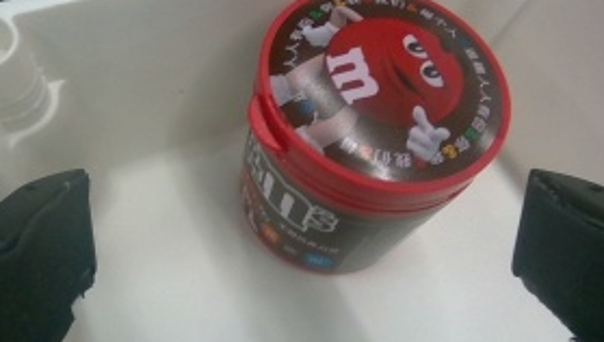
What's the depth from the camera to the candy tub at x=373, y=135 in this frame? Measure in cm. 10.9 cm
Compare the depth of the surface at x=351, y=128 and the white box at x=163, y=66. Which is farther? the white box at x=163, y=66
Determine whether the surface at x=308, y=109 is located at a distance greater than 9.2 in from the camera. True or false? false
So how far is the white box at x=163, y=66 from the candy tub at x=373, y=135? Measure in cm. 6.9 cm
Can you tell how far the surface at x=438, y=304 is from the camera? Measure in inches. 6.8 in
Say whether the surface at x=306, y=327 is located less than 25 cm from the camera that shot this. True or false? true
